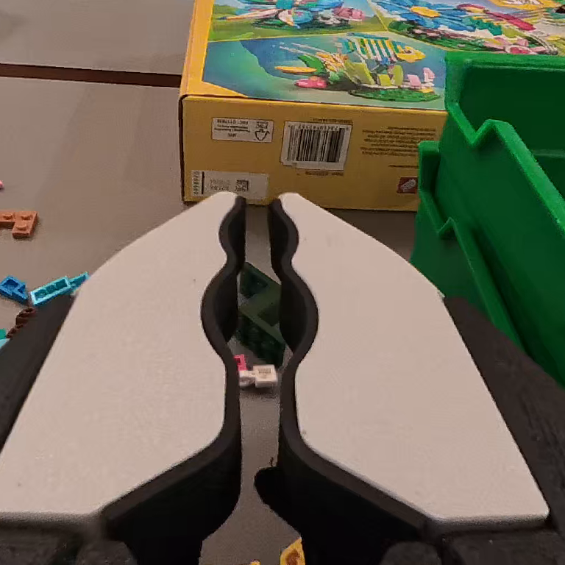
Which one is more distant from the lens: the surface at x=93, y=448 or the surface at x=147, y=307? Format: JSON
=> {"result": "surface at x=147, y=307"}
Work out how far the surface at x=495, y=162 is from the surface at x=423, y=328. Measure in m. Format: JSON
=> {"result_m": 0.053}
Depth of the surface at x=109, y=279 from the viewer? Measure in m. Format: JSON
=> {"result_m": 0.098}
